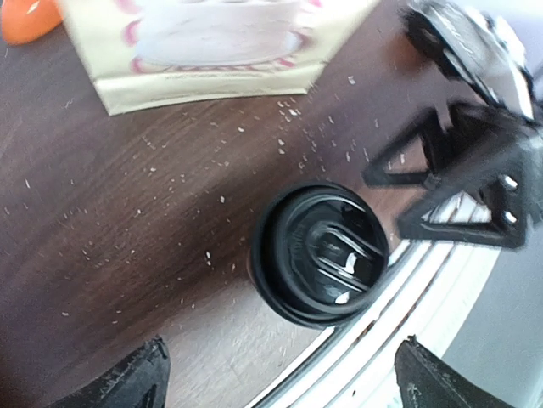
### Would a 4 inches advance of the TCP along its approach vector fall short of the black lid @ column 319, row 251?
no

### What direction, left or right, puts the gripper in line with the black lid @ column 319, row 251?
right

